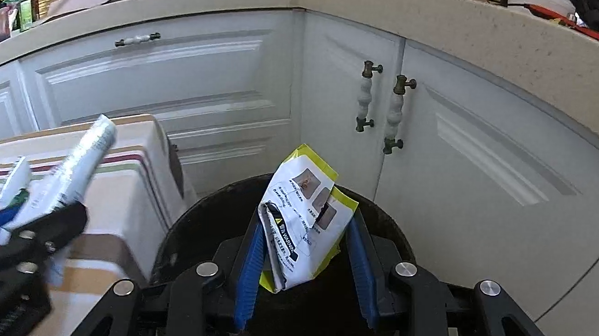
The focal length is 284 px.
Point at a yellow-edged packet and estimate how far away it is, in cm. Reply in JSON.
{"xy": [301, 227], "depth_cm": 10.9}
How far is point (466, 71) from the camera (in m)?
0.26
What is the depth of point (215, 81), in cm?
69.2
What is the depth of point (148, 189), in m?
0.28
